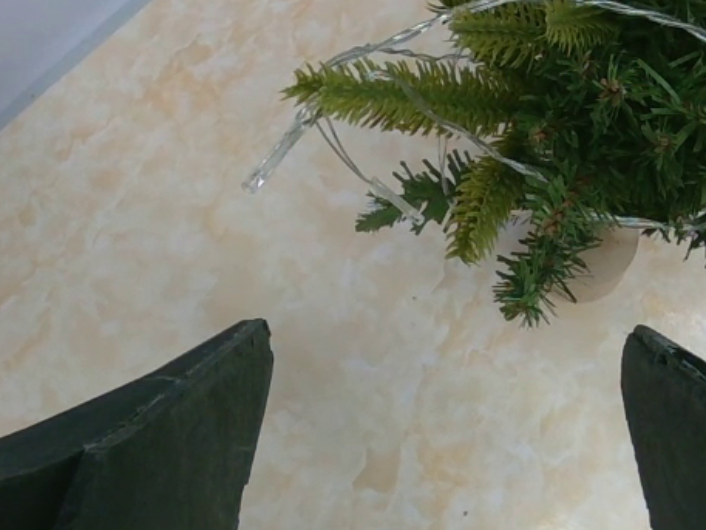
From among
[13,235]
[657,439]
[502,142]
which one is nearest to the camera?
[657,439]

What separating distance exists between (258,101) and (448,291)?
241 mm

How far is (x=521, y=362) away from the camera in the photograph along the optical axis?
0.477 metres

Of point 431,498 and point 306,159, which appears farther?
point 306,159

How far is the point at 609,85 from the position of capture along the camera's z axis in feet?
0.543

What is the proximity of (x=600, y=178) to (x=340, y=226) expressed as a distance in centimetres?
35.7

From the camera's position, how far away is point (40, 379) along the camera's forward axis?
1.831 feet

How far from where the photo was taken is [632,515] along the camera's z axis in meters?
0.429

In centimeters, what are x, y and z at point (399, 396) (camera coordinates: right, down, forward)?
(3.5, 9.6, 49.0)

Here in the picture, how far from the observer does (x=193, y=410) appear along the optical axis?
112mm

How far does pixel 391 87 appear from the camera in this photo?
190 millimetres

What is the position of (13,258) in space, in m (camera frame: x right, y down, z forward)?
(-0.282, -0.006, 0.599)

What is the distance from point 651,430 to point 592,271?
1.131 feet

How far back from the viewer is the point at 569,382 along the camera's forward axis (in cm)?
46.5

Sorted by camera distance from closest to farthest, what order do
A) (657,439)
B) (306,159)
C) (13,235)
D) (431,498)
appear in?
(657,439), (431,498), (306,159), (13,235)

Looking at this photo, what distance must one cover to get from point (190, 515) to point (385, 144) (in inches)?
18.46

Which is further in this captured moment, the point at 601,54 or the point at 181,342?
the point at 181,342

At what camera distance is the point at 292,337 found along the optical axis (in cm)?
52.2

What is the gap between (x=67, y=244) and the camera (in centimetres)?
59.1

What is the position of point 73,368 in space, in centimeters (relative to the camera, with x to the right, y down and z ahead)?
(-21.6, 8.1, 55.5)

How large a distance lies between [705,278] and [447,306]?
193mm

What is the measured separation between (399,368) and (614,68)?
1.164 feet

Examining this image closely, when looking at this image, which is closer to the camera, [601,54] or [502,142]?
[601,54]
